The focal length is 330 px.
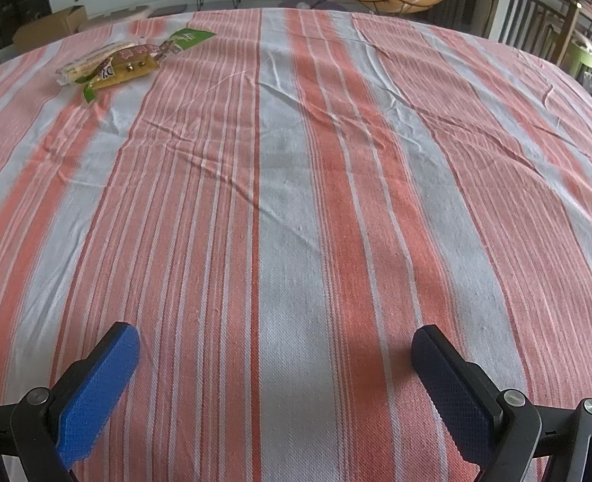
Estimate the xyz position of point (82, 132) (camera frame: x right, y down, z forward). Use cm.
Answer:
(-13.3, -6.8, 16.7)

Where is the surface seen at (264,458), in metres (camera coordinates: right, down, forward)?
(-0.008, 0.065, 0.082)

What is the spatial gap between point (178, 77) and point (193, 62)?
0.025 metres

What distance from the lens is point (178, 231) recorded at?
127 millimetres

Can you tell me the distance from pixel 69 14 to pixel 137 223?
2.585 metres

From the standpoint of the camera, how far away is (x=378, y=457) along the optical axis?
0.272 feet

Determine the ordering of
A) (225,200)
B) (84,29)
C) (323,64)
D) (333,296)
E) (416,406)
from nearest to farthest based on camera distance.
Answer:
(416,406), (333,296), (225,200), (323,64), (84,29)

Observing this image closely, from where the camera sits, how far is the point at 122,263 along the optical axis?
11.7 cm

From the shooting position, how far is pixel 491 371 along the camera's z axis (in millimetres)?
98

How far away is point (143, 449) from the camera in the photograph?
79mm

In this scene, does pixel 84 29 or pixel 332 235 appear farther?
pixel 84 29

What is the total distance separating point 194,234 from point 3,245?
106mm

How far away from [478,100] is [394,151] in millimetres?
119

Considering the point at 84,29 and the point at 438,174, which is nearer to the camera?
the point at 438,174

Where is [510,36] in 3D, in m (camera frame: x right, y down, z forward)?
(1.293, -1.185, 1.348)

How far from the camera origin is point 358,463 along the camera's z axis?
82mm

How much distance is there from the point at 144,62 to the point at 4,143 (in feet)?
0.416

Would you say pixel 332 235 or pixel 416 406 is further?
pixel 332 235

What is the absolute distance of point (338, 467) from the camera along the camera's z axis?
8.1 cm

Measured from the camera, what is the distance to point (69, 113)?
18.1 centimetres

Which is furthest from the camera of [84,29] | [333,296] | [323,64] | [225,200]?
[84,29]

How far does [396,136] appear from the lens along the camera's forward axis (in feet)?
0.557

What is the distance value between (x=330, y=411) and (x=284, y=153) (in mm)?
116
